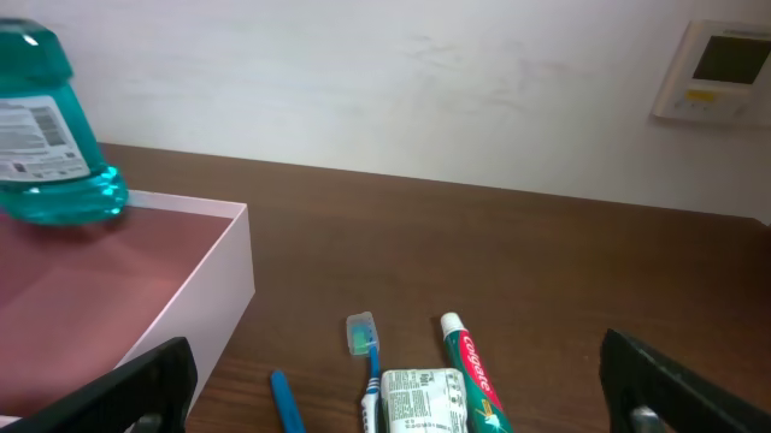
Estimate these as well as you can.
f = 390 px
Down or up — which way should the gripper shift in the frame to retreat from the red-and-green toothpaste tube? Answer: up
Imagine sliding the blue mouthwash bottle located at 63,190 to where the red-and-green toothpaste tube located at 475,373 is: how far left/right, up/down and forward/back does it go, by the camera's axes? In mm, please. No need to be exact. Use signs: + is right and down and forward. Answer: 296, 131, 0
